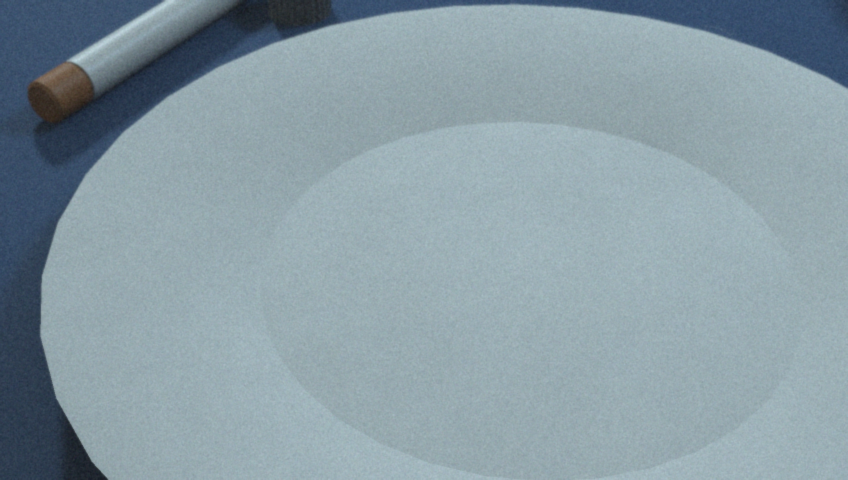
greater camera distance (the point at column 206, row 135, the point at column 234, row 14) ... the point at column 234, row 14
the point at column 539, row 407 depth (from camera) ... 10.5 in
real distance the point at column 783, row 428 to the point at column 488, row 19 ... 7.0 in
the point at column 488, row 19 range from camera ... 15.1 in
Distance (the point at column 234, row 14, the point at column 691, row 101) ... 6.5 in
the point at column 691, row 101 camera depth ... 13.9 in
